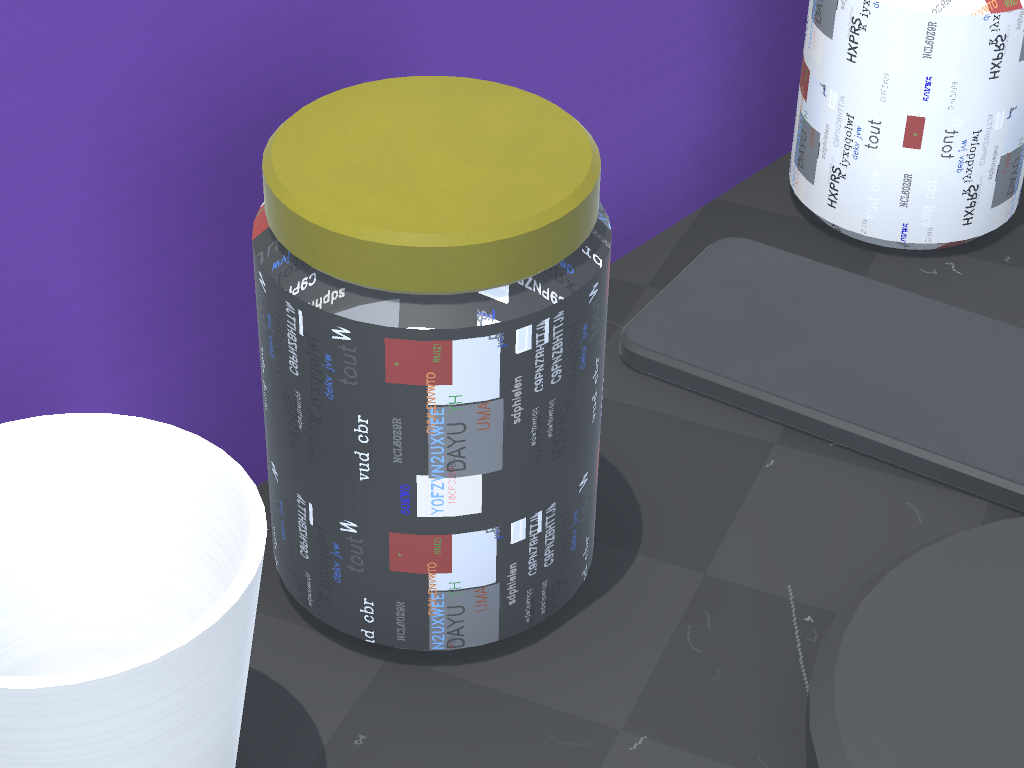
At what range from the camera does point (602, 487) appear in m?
0.518

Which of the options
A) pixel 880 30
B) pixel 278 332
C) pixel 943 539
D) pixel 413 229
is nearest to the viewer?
pixel 413 229

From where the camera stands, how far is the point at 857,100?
590 millimetres

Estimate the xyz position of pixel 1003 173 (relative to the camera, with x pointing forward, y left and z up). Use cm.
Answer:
(60.4, -15.2, 6.5)

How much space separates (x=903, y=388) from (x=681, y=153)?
0.116 meters

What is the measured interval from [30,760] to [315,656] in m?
0.111

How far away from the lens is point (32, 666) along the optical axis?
1.412 feet

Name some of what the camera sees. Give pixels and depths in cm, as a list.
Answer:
- jar (432, 357): 40.9 cm

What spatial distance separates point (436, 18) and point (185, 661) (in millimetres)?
201

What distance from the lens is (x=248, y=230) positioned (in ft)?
1.549

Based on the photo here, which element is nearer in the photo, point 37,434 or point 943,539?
point 37,434

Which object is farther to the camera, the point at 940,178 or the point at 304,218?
the point at 940,178

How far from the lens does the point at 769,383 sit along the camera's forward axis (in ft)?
1.782

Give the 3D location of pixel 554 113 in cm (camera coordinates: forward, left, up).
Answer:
(44.0, -1.0, 6.1)

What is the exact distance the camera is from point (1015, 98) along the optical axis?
1.929ft

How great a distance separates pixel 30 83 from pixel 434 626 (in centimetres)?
15.2

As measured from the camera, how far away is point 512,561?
44.8cm

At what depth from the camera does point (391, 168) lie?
1.372 feet
